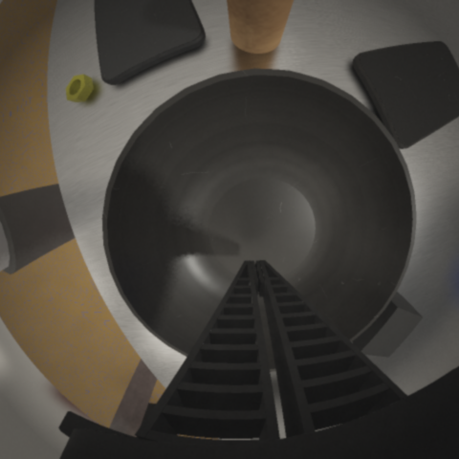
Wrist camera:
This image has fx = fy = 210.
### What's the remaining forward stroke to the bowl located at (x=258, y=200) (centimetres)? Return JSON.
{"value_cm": 1.8}

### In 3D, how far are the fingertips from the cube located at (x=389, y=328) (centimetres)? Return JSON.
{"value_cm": 10.3}

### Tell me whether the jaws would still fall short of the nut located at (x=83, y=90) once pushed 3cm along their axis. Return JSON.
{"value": false}

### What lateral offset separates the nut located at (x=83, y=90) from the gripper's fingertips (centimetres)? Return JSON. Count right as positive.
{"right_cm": -11.4}

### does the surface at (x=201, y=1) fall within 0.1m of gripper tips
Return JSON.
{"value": false}

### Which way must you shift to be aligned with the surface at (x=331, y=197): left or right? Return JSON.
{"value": "right"}

